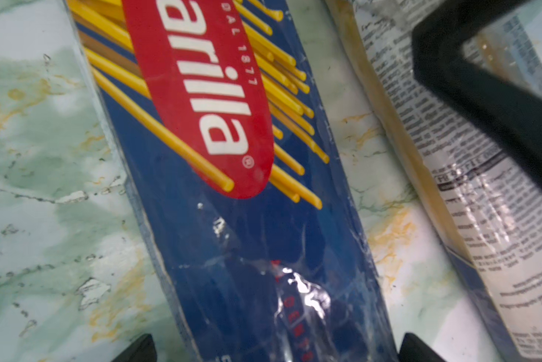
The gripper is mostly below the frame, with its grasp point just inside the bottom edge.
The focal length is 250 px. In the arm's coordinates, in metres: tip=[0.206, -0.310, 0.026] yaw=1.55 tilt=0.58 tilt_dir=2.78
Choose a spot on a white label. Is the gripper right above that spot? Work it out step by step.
White label: at (525, 255)
Going straight down, the gripper lands at: (271, 347)
Error right in the image ≈ 0.103 m
Error up in the image ≈ 0.031 m
Image right, in the arm's axes = (cos(yaw), sin(yaw)) = (cos(1.55), sin(1.55)) = (0.021, 1.000)
Image up, in the arm's axes = (-sin(yaw), cos(yaw)) = (-1.000, 0.021)
Move = error right × image right + error up × image up = 0.103 × (0.021, 1.000) + 0.031 × (-1.000, 0.021) = (-0.029, 0.104) m
Goal = tip + move = (0.206, -0.310) + (-0.029, 0.104) = (0.177, -0.206) m
Length of the move = √((-0.029)² + 0.104²) = 0.108 m
Lined up (within 0.02 m)? 0.108 ≥ 0.02, so no
